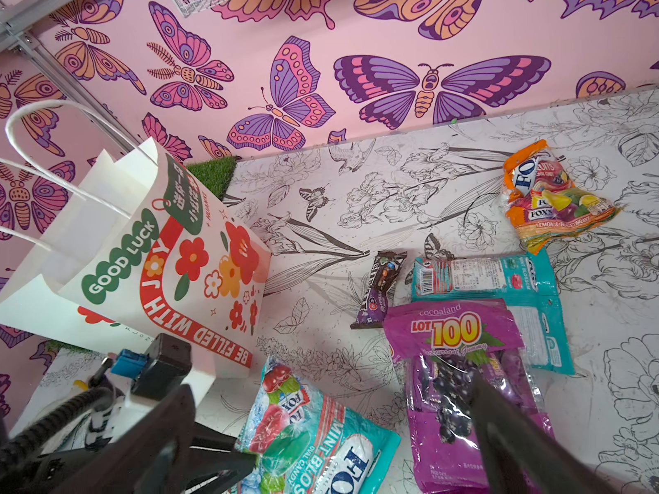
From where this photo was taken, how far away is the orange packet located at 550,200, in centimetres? 35.2 centimetres
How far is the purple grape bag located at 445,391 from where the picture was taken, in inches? 10.8 inches
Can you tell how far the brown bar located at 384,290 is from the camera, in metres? 0.405 metres
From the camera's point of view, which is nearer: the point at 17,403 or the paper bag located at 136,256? the paper bag located at 136,256
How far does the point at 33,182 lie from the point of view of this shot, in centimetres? 61.2 centimetres
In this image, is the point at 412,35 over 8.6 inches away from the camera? yes
